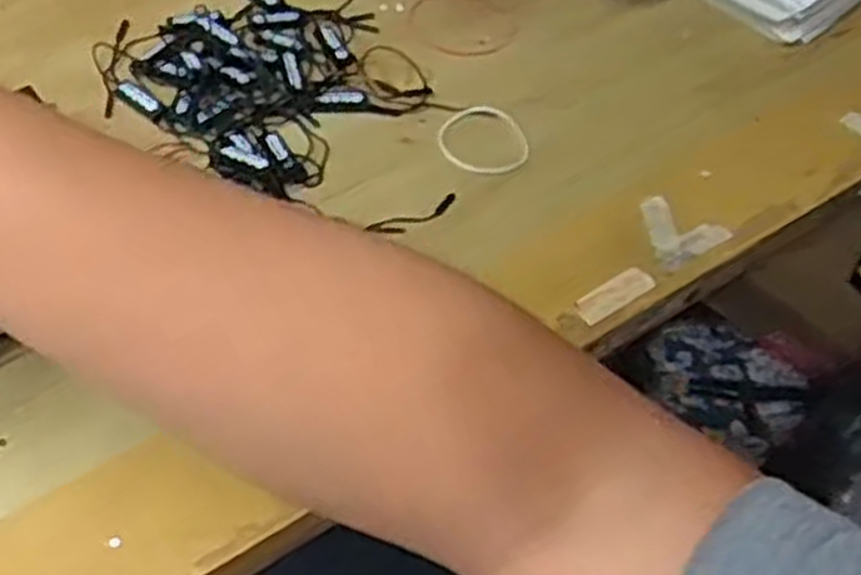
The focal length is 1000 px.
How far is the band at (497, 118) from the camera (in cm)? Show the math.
Opposite edges: (435, 141), (529, 141)
Physical size ≈ 4.1 cm
Size in the image = 529 - 435 = 94 px
Depth = focal length · physical size / size in the image = 1000 · 4.1 / 94 = 43.6 cm
